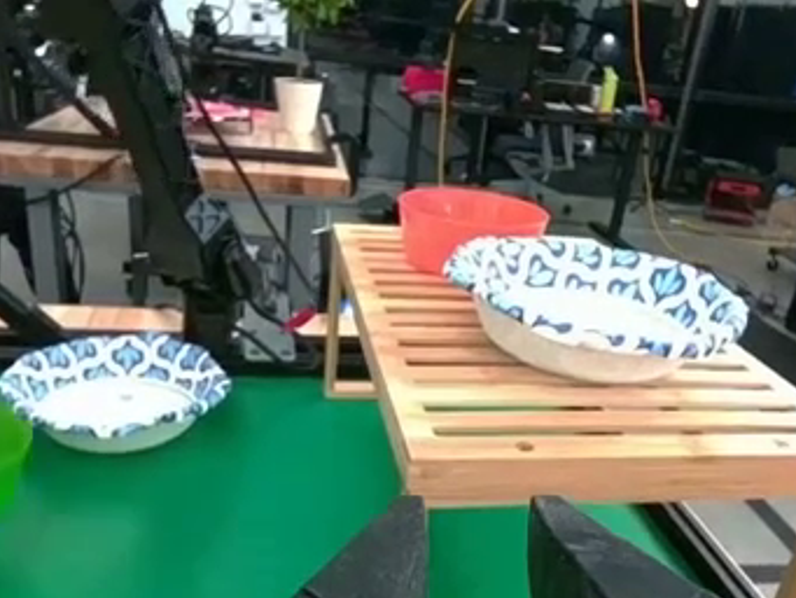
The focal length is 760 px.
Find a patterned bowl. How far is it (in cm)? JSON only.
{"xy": [110, 391], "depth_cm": 59.1}
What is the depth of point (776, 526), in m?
2.055
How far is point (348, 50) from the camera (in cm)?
211.3
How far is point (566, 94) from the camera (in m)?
1.815
